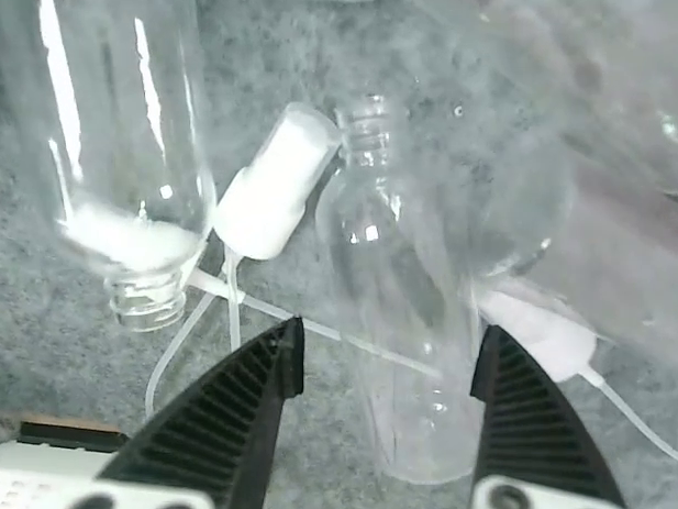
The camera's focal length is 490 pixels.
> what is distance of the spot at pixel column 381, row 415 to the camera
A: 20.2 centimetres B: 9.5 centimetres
A
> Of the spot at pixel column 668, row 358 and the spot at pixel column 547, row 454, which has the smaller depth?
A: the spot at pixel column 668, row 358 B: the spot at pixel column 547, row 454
B
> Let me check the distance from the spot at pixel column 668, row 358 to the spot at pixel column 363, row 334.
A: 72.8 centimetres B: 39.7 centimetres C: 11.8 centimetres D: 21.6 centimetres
C
